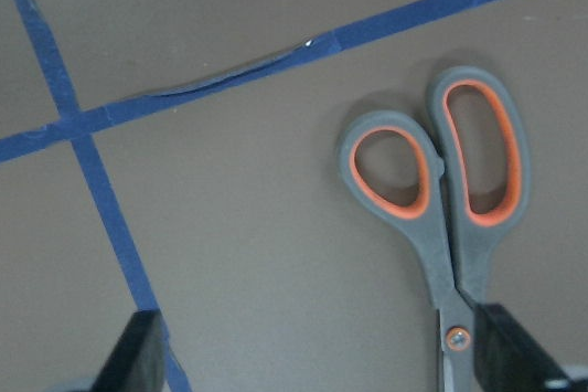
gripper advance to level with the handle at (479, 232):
6.6 centimeters.
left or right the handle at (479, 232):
Right.
